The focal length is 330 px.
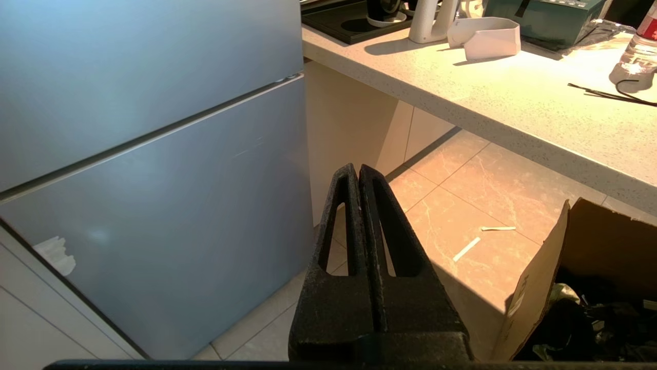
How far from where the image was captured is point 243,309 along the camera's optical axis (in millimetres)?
1155

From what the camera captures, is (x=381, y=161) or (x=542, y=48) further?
(x=381, y=161)

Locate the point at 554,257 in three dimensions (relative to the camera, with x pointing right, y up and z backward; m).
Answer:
(0.646, -0.213, -0.943)

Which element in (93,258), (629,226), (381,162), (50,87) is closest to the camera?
(50,87)

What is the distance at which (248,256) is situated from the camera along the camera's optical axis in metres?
1.016

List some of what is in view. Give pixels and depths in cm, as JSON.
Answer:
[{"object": "desk", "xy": [513, 103], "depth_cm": 59.2}, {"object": "floor", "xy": [462, 205], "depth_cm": 160.7}]

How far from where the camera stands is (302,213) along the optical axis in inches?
43.60

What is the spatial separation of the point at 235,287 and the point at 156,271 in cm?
30.7

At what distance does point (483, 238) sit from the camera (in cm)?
146.9

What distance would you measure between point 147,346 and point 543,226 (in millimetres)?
1617

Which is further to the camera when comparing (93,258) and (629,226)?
(629,226)

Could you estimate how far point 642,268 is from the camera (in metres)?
1.041

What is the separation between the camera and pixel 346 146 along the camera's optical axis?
1241 millimetres

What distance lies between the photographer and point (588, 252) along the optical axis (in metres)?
1.114

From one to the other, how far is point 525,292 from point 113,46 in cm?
126.1

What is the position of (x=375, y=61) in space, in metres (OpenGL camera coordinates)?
(0.104, 0.265, -0.727)

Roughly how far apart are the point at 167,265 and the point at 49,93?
0.460 meters

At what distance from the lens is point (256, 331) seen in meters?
1.169
